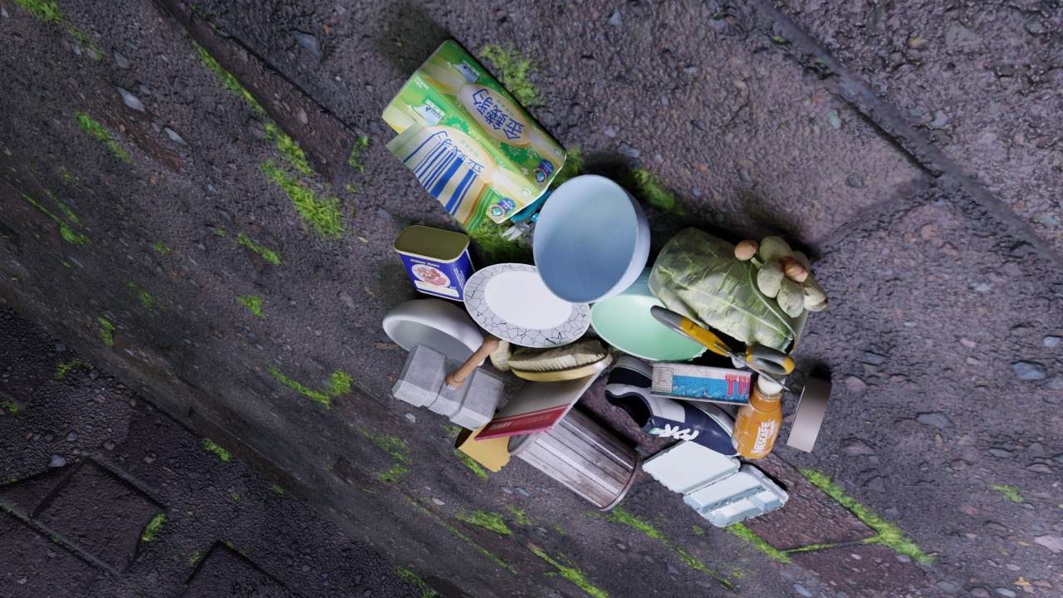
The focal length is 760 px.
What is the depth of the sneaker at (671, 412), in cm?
114.3
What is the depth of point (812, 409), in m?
0.956
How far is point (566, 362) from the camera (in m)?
1.161
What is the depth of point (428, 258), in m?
1.107
